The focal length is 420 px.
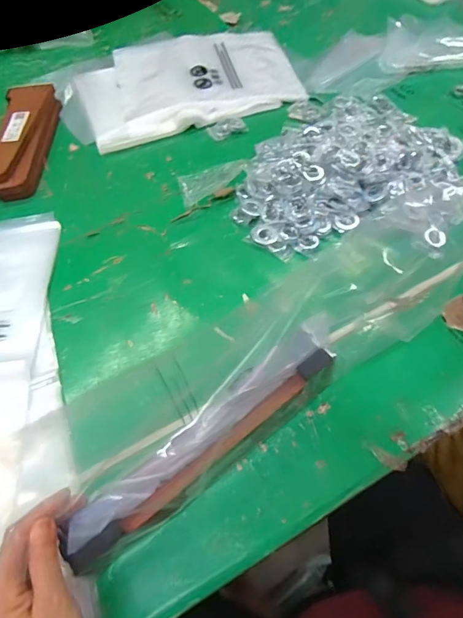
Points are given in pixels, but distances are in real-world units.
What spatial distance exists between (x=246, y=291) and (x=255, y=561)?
303mm

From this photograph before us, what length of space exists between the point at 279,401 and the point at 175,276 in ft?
0.805

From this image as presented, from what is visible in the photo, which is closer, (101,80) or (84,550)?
(84,550)

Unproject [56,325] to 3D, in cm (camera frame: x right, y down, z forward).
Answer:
(-22.5, 2.1, 53.4)

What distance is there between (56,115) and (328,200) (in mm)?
517

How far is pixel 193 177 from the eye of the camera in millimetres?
655

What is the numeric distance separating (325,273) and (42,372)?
377mm

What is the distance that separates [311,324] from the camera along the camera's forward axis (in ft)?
1.415

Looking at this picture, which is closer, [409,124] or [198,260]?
[198,260]

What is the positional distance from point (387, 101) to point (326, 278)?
39.4 centimetres

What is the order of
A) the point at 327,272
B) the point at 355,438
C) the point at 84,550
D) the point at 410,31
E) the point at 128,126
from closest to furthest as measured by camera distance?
the point at 84,550 → the point at 355,438 → the point at 327,272 → the point at 128,126 → the point at 410,31

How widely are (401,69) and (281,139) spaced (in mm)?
307

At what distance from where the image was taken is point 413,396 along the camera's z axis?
467 mm

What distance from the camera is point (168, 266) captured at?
1.907ft

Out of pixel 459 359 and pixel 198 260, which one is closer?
pixel 459 359

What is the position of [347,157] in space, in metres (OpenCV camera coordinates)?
(0.165, -0.216, 0.592)

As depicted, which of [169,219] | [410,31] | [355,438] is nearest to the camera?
[355,438]

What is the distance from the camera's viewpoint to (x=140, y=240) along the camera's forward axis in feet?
1.982

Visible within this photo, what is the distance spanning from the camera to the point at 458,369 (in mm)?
481

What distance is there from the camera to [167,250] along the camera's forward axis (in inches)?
23.38

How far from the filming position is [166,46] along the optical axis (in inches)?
32.00

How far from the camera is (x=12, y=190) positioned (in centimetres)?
63.1

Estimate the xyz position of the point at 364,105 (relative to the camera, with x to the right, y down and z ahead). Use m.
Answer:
(0.230, -0.351, 0.719)
